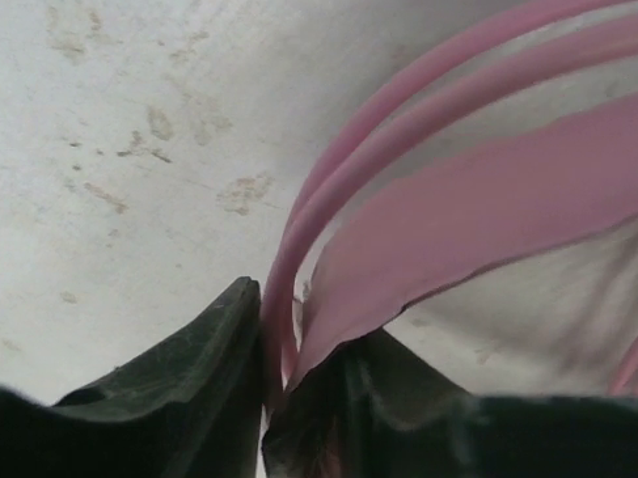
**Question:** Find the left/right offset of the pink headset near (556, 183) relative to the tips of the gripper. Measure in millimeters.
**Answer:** right: 44

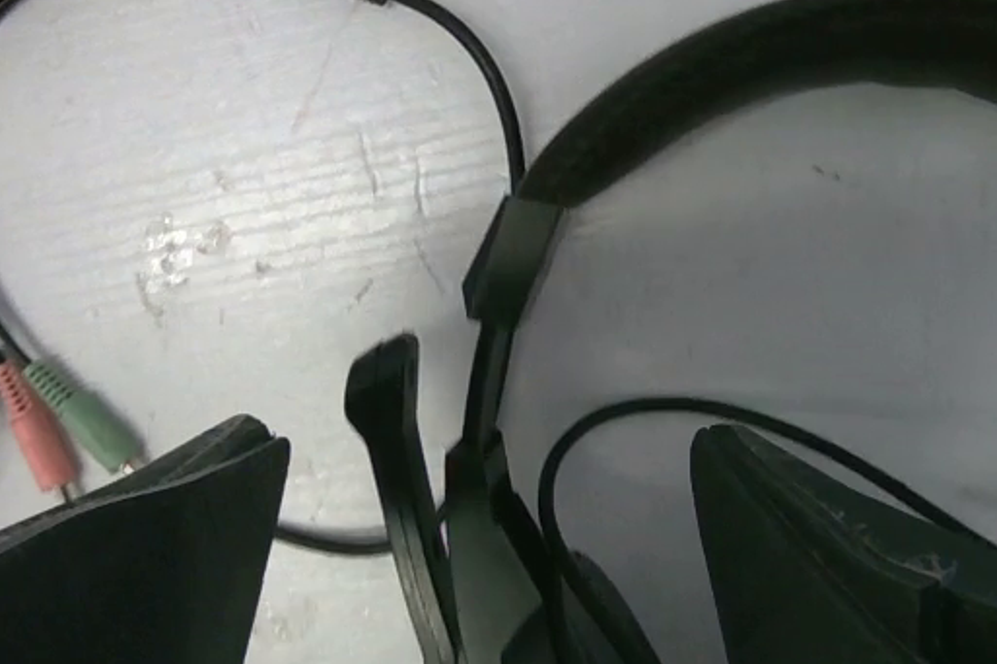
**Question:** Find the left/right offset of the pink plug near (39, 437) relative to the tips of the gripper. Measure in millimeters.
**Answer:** left: 110

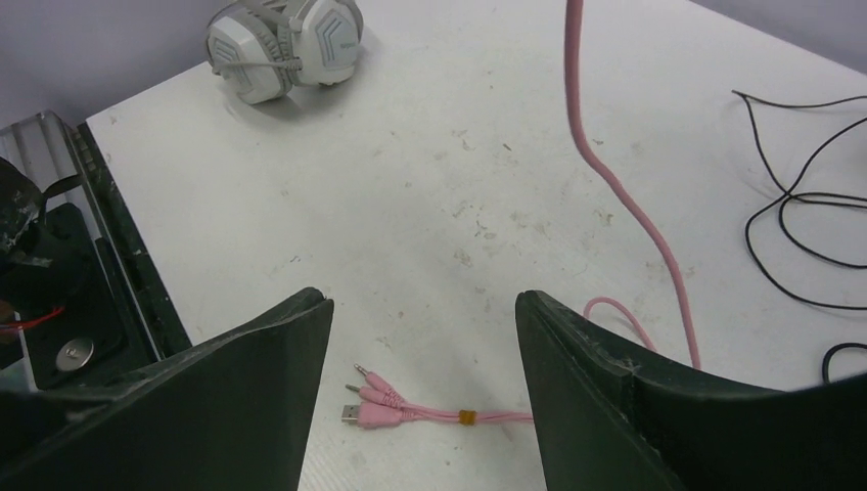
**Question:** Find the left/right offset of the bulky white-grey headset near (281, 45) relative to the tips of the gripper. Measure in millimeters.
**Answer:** left: 149

